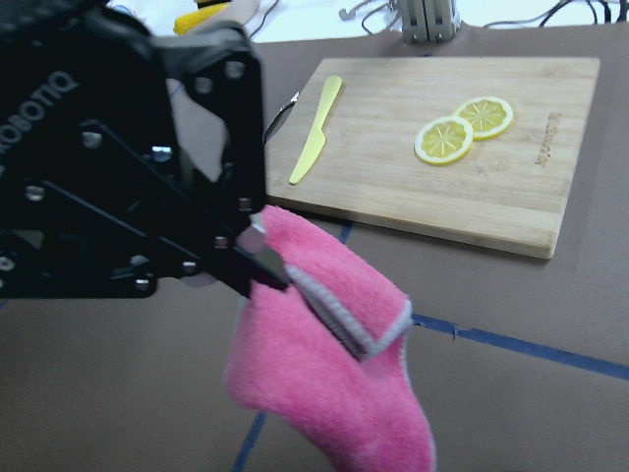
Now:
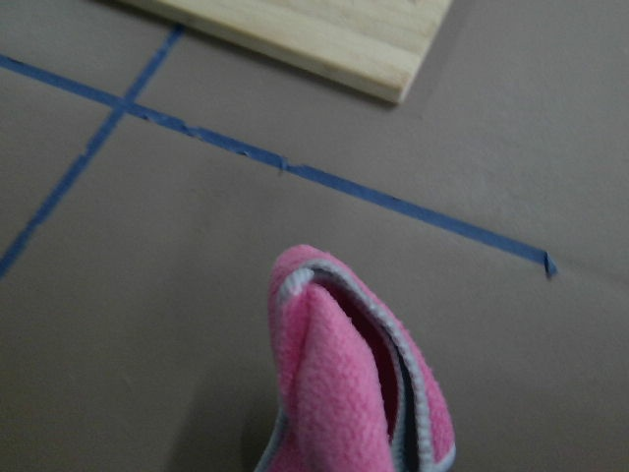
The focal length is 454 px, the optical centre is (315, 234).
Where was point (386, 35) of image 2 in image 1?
[525, 201]
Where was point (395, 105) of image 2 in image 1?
[547, 260]
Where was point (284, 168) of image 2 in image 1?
[456, 334]
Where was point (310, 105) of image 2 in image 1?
[467, 273]
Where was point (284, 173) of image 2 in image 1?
[457, 338]
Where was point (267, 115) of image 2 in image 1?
[432, 287]
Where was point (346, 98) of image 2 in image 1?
[499, 261]
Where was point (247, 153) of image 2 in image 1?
[421, 324]
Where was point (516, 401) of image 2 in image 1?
out of view
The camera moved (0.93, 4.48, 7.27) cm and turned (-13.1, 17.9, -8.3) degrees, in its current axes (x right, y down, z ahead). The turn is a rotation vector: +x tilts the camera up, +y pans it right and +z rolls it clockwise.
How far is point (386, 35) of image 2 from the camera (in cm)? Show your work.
Same point in image 1: (525, 201)
Lens distortion: small
Corrected for the turn = (525, 201) rotated by (13.1, -17.9, 8.3) degrees = (384, 120)
Disparity in y = 120 - 35 = 85 px
Pixels from centre = 120 - 234 = -114 px
Depth = (focal length * move down - pixels from centre * move ahead) / disparity = (454 * 4.48 - (-114) * 7.27) / 85 = (2033.92 - (-828.78)) / 85 = 2862.7 / 85 = 33.7 cm
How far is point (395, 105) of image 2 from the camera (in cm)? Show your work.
Same point in image 1: (547, 260)
Lens distortion: small
Corrected for the turn = (547, 260) rotated by (13.1, -17.9, 8.3) degrees = (391, 178)
Disparity in y = 178 - 105 = 73 px
Pixels from centre = 178 - 234 = -56 px
Depth = (focal length * move down - pixels from centre * move ahead) / disparity = (454 * 4.48 - (-56) * 7.27) / 73 = (2033.92 - (-407.12)) / 73 = 2441.04 / 73 = 33.4 cm
